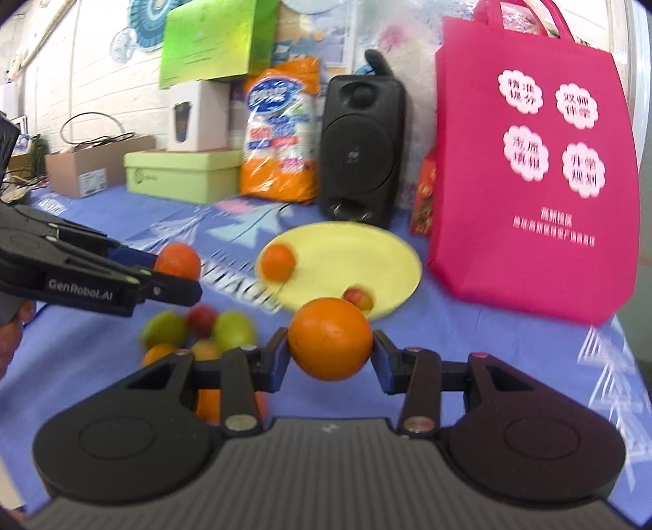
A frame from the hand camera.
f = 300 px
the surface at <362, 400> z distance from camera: 20.3 cm
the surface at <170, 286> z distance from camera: 14.9 cm
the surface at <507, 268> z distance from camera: 28.5 cm
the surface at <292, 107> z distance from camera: 47.9 cm
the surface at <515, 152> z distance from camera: 29.1 cm
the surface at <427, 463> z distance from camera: 4.4 cm
